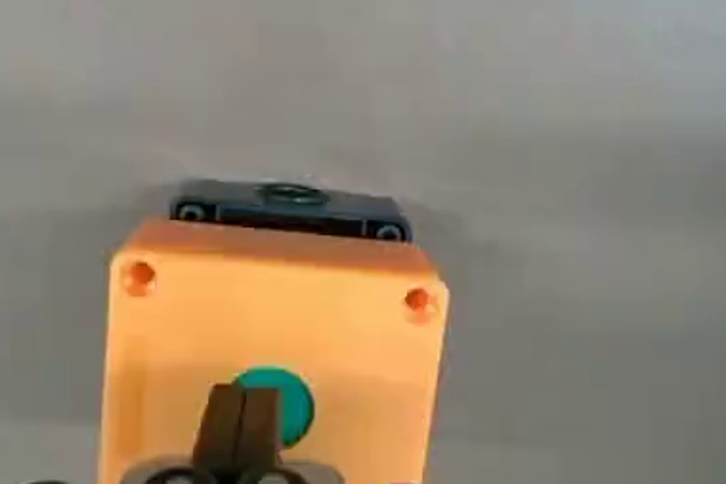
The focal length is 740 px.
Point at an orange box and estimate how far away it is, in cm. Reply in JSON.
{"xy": [167, 328], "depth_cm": 16.7}
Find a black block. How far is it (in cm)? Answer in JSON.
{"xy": [232, 201], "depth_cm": 21.3}
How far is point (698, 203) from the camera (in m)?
0.243
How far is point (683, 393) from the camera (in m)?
0.254
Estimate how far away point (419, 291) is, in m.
0.171
